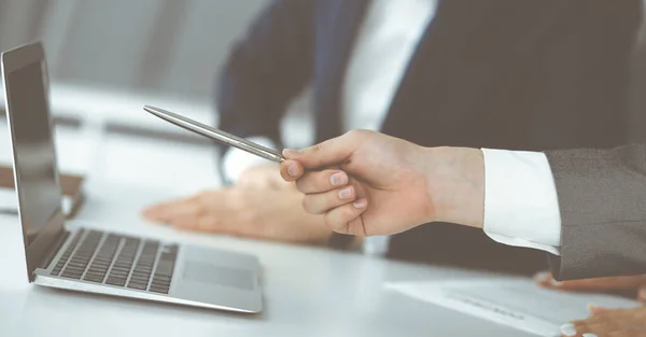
Operator: Work out how far the silver pen at 216,134 is from the camera's viewpoint.
Robot: About 90.0 cm
Operator: The silver pen at 216,134 and the laptop keyboard at 118,261: distance?
Robot: About 15.9 cm
Operator: From the camera, how far is the white shirt cuff at 521,200?
Robot: About 96.3 cm
Operator: In this image, which is closer: the laptop keyboard at 118,261 or the surface at 461,18?
Robot: The laptop keyboard at 118,261
Operator: What distance is the surface at 532,200 from the camera at?
Robot: About 95.6 cm
Operator: Tell me the distance between the white shirt cuff at 521,200 and the surface at 454,170.
Robot: About 5.9 cm
Operator: I'd like to know the distance between the surface at 10,266 and the surface at 532,200.
Robot: About 43.0 cm
